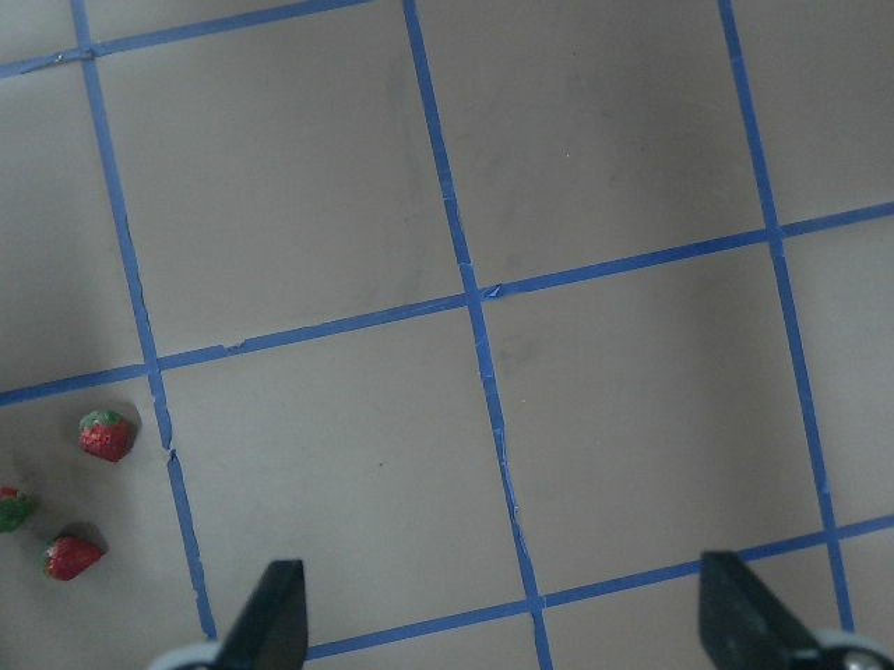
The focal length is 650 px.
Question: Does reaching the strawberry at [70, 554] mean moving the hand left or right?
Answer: left

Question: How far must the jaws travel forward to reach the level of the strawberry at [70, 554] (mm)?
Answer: 283 millimeters

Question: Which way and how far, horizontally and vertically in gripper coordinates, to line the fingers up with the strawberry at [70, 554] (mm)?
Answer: left 283 millimeters; down 128 millimeters

